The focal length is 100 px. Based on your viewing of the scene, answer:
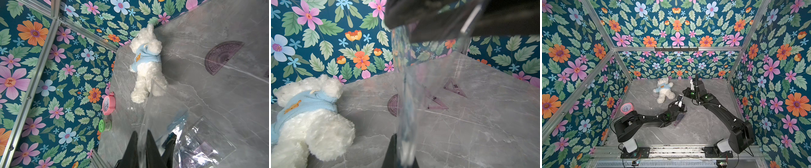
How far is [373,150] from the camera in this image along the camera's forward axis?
244 mm

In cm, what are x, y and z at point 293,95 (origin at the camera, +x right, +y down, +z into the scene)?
(-29.6, 2.7, 25.8)

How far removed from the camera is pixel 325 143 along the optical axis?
0.170 m

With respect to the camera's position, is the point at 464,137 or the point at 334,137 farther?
the point at 464,137

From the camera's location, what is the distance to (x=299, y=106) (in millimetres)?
232

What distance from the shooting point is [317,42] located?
0.366 metres

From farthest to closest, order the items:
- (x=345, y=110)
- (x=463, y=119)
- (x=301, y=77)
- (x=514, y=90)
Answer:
(x=301, y=77)
(x=514, y=90)
(x=345, y=110)
(x=463, y=119)

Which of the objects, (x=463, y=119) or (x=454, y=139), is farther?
(x=463, y=119)

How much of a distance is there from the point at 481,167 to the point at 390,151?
243 millimetres

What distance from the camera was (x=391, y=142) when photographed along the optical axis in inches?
3.24

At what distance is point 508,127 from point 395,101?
31.4cm

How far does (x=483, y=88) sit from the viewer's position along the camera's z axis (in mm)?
386

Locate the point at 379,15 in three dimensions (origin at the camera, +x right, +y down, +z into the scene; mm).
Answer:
(-105, -256, 400)

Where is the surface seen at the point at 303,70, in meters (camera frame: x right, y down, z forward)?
(-0.407, -0.053, 0.390)

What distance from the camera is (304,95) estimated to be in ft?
0.846

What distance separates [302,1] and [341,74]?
256 mm

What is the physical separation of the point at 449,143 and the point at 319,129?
10.76 inches

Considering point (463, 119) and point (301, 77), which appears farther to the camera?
point (301, 77)

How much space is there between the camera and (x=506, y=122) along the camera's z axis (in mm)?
282

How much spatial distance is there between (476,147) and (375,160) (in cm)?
23.0

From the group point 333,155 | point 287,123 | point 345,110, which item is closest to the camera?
point 333,155

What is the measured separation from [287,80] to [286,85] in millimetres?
186

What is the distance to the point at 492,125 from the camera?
10.99 inches
